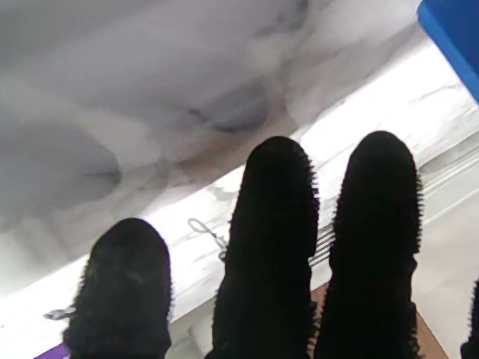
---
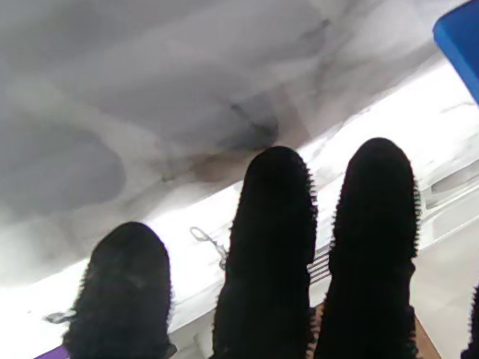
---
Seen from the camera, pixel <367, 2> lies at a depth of 3.1in.
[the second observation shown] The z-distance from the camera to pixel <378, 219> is 4.1in.
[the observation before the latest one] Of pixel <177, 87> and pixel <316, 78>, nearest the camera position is pixel <177, 87>.
